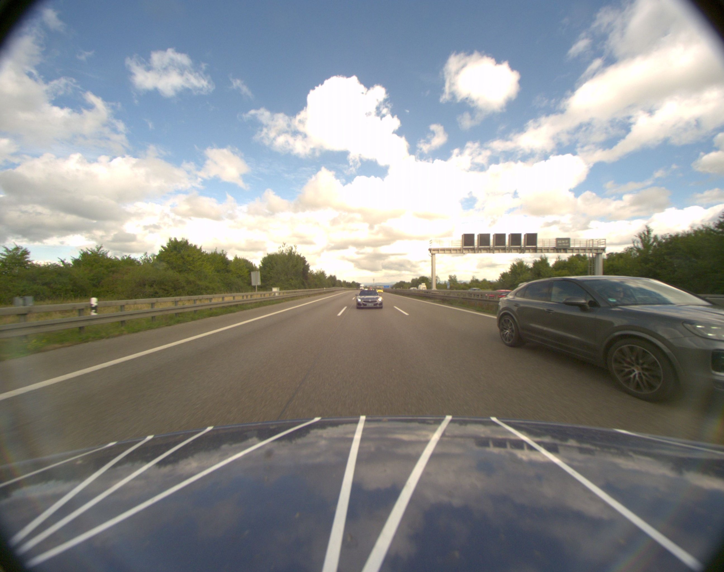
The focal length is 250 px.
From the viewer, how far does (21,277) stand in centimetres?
2258

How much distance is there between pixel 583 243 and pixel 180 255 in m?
46.9

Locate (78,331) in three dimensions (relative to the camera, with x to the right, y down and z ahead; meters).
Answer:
(-8.48, 1.28, 7.56)

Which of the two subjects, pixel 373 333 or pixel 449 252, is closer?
pixel 373 333

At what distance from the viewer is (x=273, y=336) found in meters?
8.59

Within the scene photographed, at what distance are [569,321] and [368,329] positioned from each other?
6078mm

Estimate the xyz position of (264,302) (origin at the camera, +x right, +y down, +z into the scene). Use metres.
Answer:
(-8.24, 1.18, 21.27)

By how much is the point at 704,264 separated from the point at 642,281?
859 cm

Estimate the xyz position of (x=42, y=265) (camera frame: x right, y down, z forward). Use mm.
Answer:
(-30010, -2184, 23731)

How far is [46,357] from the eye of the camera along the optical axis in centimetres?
648

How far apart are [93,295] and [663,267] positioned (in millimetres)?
64345

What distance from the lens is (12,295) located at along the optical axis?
20.9 m

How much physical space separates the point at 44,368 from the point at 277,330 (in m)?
5.58

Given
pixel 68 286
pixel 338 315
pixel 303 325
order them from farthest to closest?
pixel 68 286, pixel 338 315, pixel 303 325

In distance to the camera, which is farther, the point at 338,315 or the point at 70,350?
the point at 338,315

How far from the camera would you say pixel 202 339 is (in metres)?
8.38

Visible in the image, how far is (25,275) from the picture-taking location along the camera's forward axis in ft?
72.0

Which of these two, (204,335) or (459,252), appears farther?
(459,252)

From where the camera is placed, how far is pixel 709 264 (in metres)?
24.1

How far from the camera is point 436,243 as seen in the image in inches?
1258

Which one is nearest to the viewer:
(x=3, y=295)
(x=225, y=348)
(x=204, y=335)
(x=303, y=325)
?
(x=225, y=348)

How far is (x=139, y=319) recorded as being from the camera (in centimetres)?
961

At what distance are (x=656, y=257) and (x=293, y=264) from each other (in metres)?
50.1
